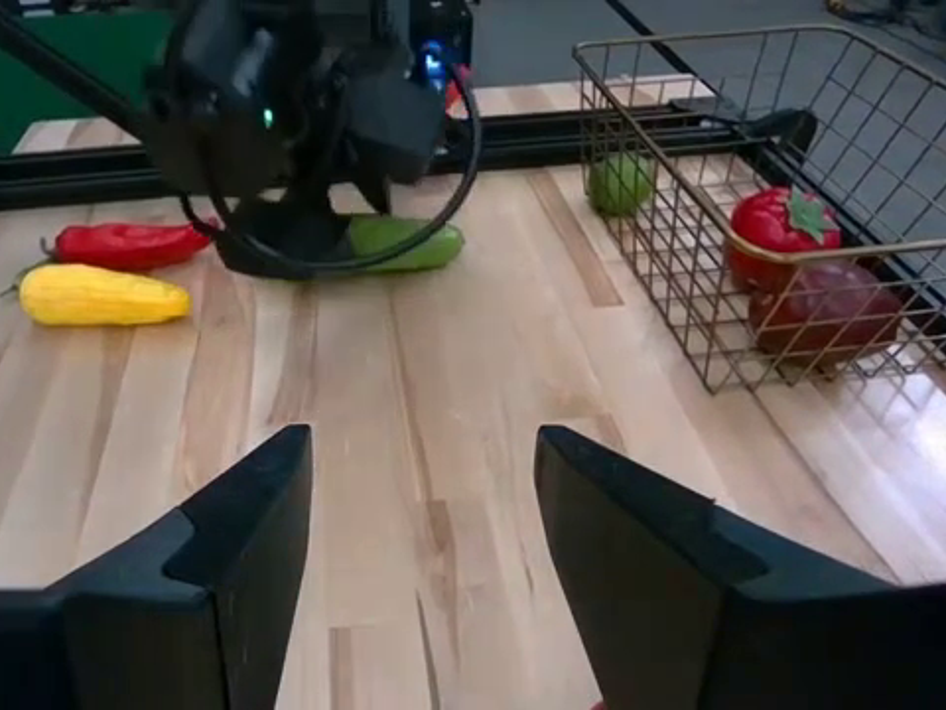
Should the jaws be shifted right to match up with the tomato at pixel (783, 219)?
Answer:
Yes.
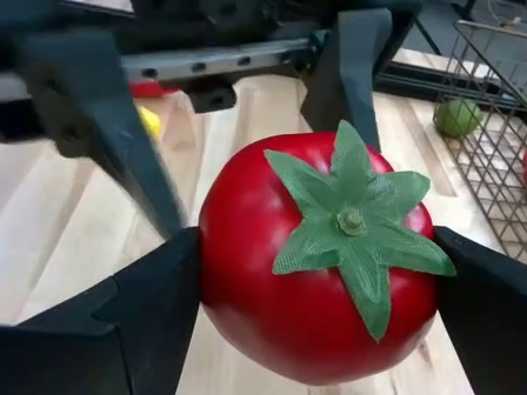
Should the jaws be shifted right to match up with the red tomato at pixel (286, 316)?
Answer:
No.
